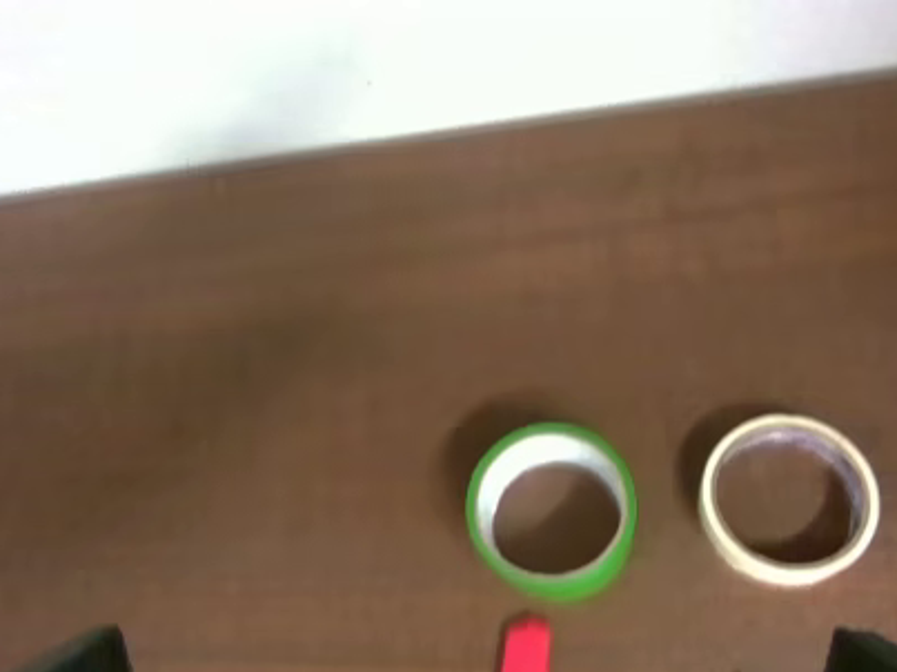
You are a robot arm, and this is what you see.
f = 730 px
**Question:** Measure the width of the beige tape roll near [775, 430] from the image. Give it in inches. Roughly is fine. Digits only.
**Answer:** 4

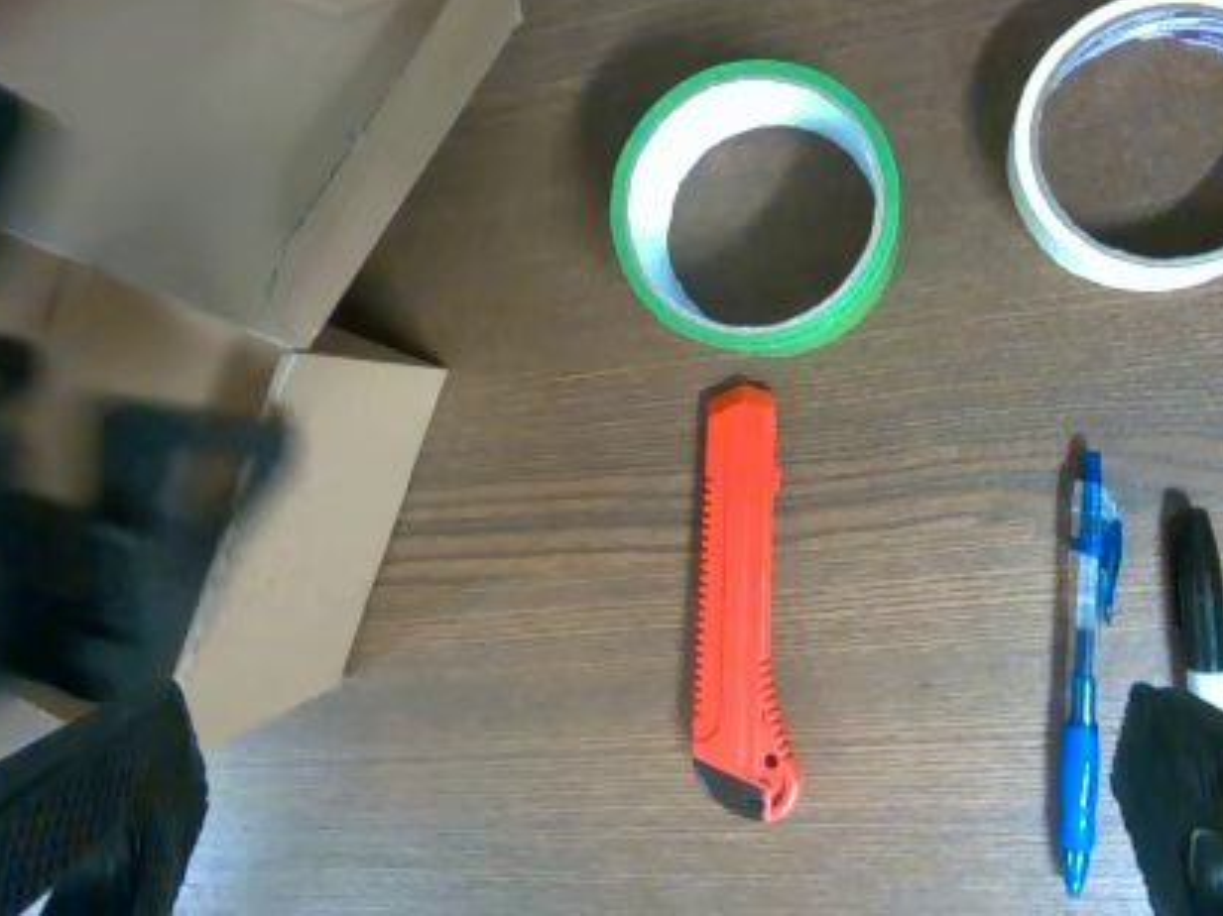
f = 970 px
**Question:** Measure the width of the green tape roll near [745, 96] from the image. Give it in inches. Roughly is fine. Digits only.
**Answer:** 3

